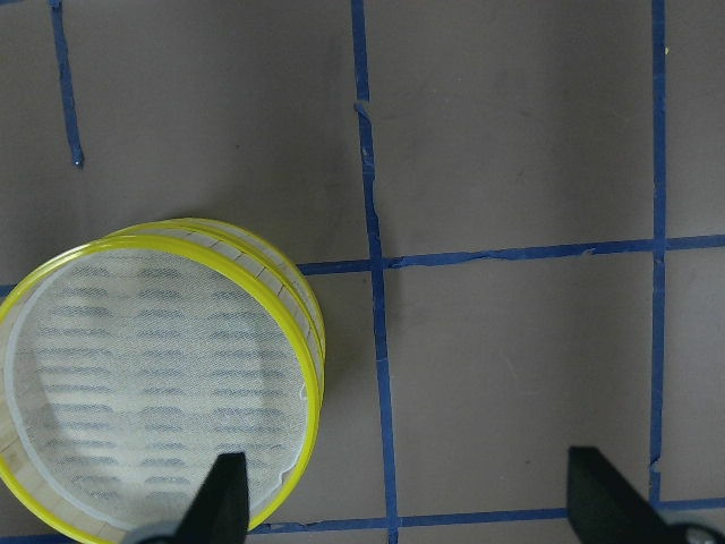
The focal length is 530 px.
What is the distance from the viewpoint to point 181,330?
371 millimetres

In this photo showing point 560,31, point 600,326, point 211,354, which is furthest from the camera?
point 600,326

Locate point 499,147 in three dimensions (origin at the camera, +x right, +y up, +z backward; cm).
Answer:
(10.9, 10.1, -42.8)

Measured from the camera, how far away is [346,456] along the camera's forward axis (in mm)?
472

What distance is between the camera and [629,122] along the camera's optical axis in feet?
1.386

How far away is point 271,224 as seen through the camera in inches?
17.43

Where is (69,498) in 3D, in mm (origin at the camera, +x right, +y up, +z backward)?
(-212, -162, -377)

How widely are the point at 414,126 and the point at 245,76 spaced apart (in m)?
0.142

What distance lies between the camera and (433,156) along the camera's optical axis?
1.413ft

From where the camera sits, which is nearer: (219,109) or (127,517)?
(127,517)

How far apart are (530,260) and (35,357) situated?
1.254 ft

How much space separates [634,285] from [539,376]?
0.111 meters

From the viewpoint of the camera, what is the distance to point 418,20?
415 millimetres

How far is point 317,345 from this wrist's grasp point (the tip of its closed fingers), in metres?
0.235

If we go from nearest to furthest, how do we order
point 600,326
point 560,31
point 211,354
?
point 211,354, point 560,31, point 600,326

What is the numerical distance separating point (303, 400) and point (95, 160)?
0.267m

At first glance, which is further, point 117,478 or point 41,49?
point 41,49

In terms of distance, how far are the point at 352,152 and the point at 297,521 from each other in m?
0.335

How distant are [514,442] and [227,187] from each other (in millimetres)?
333

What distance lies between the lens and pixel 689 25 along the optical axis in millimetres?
410

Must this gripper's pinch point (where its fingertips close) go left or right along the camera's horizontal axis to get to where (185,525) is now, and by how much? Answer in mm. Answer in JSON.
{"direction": "left", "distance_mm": 50}

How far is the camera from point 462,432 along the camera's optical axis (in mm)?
466

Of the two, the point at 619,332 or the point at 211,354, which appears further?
the point at 619,332

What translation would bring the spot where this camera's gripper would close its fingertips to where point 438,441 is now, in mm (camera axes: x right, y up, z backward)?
(54, -93, -308)

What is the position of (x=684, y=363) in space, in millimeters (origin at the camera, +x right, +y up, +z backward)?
(274, -78, -451)

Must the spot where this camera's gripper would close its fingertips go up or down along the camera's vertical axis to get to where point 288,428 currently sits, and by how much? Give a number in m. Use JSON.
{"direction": "down", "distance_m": 0.053}

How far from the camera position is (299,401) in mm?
369
